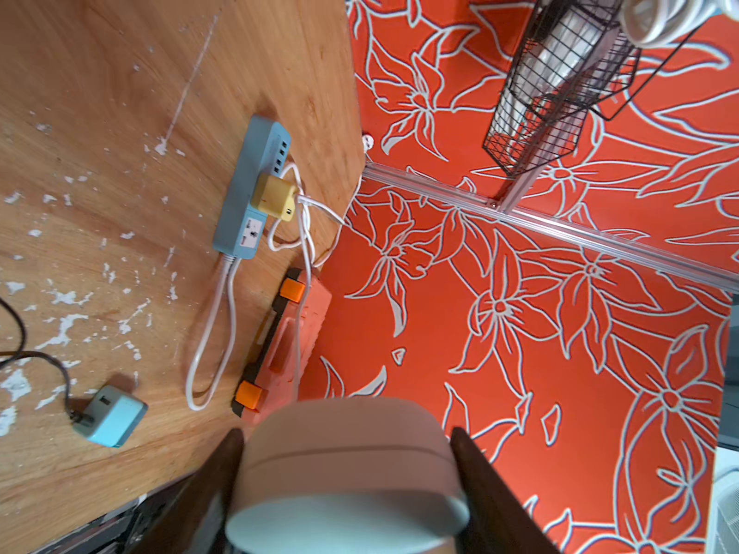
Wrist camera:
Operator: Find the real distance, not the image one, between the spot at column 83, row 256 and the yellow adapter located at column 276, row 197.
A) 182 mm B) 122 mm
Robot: A
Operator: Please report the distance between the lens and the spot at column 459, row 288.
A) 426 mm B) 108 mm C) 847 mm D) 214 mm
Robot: C
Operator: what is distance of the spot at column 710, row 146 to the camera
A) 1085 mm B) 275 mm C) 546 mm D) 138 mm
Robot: C
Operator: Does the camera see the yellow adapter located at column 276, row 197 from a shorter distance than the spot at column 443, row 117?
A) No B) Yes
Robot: B
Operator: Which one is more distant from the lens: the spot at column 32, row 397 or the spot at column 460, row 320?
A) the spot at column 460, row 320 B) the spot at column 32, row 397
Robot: A
